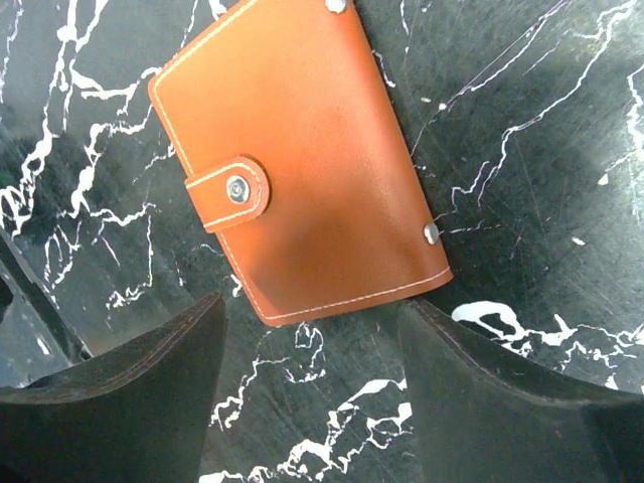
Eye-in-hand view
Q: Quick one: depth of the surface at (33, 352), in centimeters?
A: 29.8 centimeters
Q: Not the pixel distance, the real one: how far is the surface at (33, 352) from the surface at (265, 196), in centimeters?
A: 25.5 centimeters
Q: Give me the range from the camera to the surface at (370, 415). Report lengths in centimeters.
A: 17.3 centimeters
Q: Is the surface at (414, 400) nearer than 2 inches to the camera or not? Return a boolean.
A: false
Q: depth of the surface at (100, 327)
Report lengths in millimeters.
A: 246 millimeters
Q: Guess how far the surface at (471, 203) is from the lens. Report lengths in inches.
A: 5.3 inches
